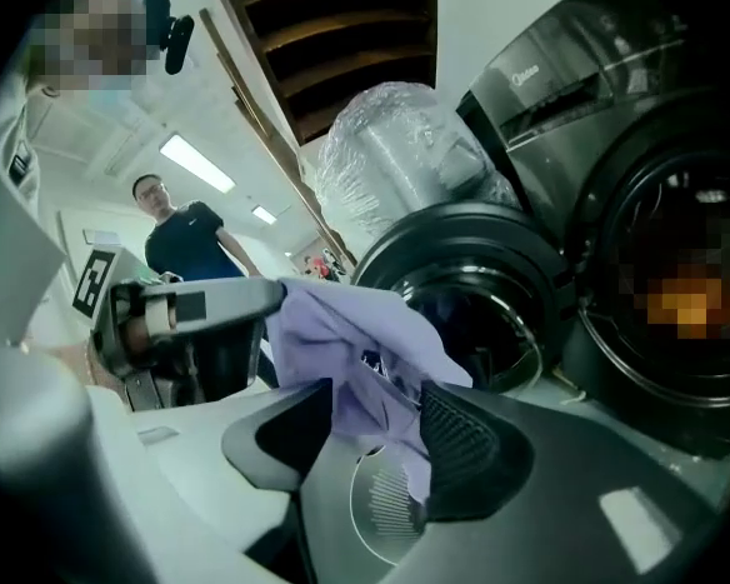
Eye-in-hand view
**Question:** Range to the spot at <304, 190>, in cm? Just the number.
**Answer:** 123.2

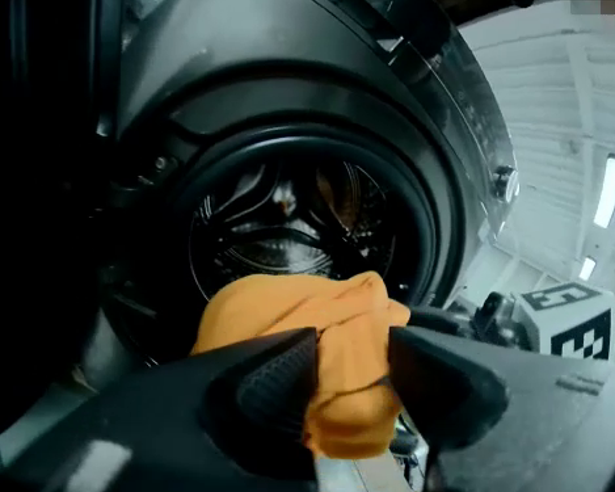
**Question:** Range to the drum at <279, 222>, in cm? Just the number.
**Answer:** 66.9

